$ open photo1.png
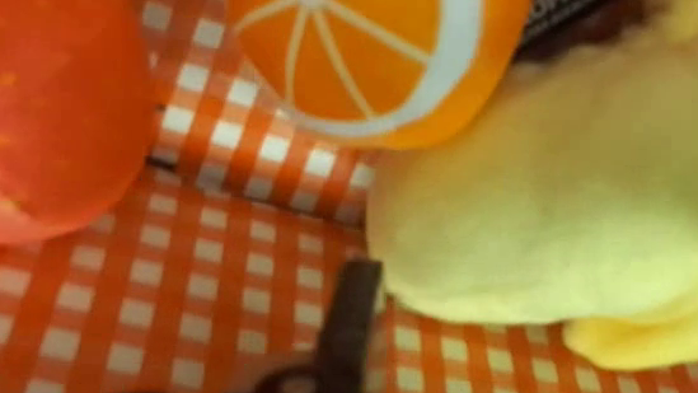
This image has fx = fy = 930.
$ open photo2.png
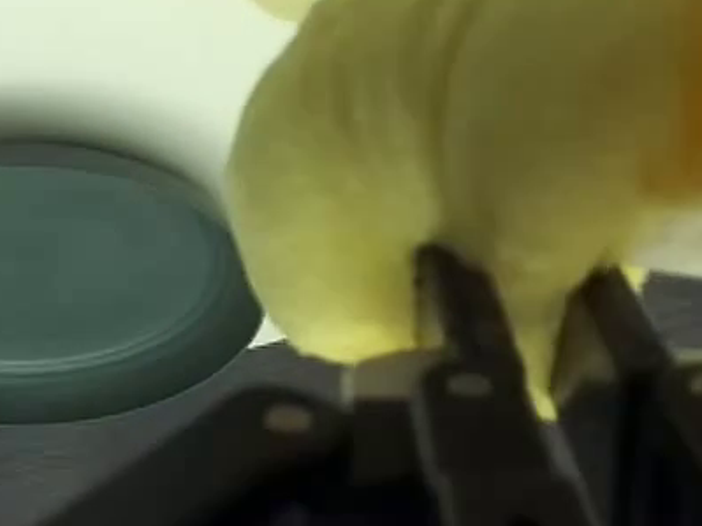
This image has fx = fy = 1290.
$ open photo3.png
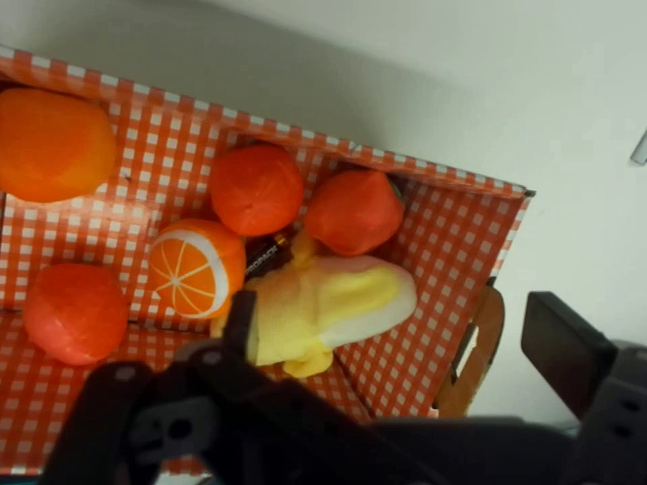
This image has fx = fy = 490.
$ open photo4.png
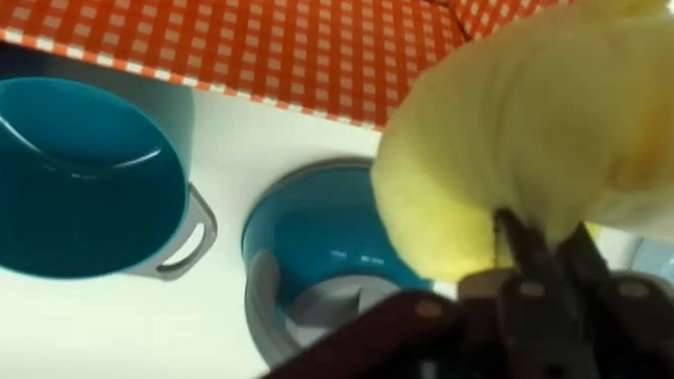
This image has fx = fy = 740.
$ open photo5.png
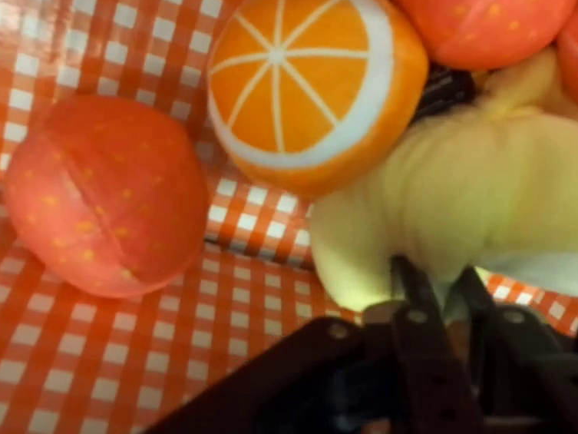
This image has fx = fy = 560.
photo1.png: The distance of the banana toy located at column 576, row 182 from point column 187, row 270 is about 3 inches.
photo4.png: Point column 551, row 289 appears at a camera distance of 5 inches.
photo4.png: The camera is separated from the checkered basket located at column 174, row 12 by 12 inches.
